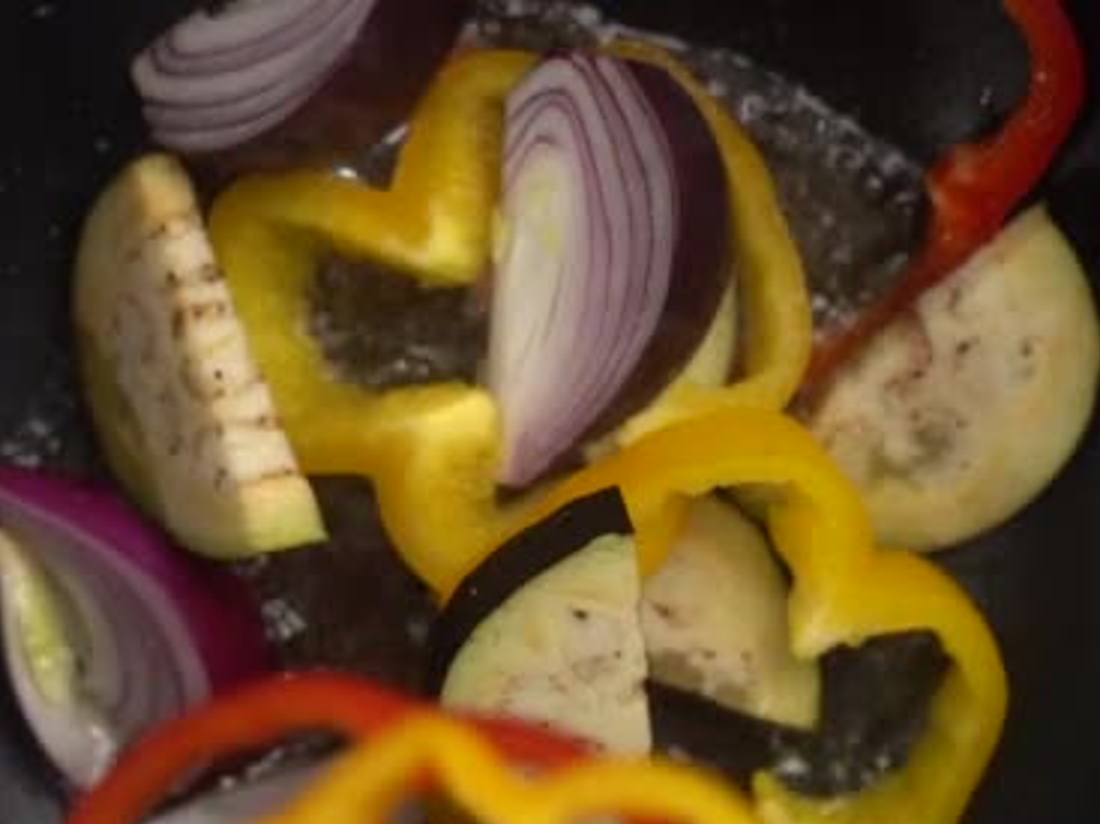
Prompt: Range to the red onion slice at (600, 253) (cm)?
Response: 45.5cm

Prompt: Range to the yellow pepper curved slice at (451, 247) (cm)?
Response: 46.5cm

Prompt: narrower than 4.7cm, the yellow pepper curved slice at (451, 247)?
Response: no

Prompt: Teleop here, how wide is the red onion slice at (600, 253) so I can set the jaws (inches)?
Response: 1.3in

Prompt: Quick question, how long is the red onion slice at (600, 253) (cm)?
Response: 5.8cm

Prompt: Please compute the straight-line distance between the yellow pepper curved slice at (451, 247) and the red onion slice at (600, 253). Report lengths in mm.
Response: 23mm

